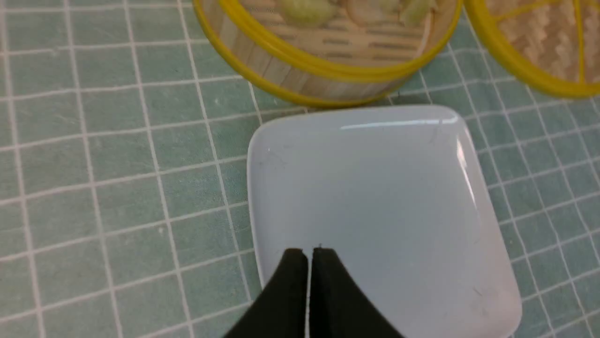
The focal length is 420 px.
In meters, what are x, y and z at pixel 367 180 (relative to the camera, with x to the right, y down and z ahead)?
(0.061, 0.005, 0.396)

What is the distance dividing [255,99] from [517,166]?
295 mm

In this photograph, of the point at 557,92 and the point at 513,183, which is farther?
the point at 557,92

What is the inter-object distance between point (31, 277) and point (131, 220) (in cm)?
7.4

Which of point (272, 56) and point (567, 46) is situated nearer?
point (272, 56)

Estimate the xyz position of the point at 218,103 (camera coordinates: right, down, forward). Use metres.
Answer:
(-0.074, -0.063, 0.375)

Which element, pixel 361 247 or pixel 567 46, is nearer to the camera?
pixel 361 247

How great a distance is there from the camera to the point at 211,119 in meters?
0.369

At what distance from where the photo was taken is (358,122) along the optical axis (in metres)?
0.399

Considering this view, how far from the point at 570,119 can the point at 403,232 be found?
11.16 inches

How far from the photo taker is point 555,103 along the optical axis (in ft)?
1.679

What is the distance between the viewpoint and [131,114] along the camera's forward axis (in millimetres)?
348

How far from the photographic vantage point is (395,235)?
0.391 m

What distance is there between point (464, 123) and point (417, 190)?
0.276ft

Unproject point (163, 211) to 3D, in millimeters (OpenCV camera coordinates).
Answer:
(-109, 30, 335)

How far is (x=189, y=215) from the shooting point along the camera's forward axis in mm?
340

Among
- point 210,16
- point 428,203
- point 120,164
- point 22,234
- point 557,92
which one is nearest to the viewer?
point 22,234

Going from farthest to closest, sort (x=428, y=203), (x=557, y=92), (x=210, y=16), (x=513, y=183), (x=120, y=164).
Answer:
(x=557, y=92), (x=513, y=183), (x=428, y=203), (x=210, y=16), (x=120, y=164)

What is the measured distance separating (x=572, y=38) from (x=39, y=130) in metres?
0.573

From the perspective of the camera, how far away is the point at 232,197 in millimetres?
355

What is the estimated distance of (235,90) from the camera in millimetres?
384

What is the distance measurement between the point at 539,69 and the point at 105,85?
1.521ft

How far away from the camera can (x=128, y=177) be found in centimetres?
33.4
